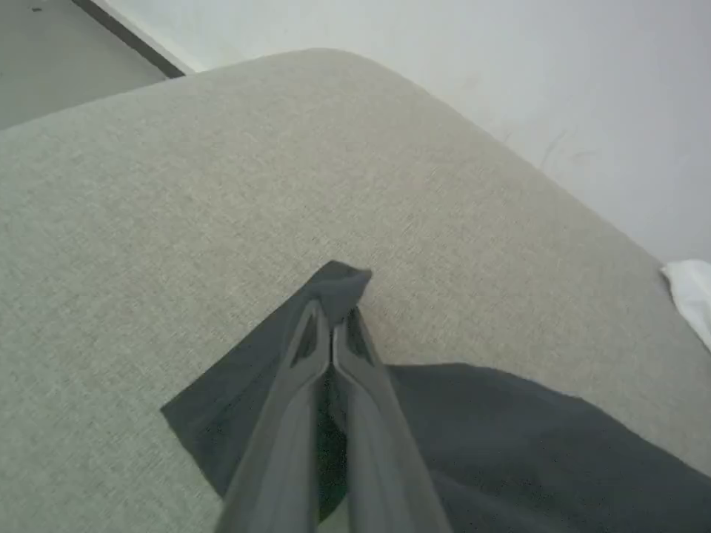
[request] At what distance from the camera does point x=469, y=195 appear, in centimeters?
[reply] Approximately 28.6 centimeters.
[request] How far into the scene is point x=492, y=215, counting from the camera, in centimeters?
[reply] I'd estimate 28.0 centimeters.
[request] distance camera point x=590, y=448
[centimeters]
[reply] Around 17.8 centimeters.
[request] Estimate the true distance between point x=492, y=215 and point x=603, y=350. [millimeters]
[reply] Estimated: 117 millimeters.
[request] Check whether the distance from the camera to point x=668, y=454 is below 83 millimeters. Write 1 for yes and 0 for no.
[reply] 0
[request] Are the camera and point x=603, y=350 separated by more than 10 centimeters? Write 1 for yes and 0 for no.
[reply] 1
